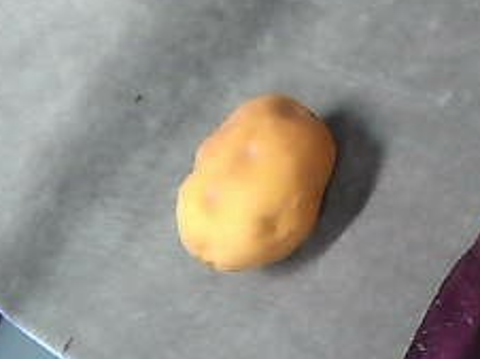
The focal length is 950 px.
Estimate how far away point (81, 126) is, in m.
0.602
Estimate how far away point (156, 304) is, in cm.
51.5
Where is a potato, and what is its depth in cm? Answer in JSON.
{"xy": [247, 207], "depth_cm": 45.1}
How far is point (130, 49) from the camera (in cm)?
60.5
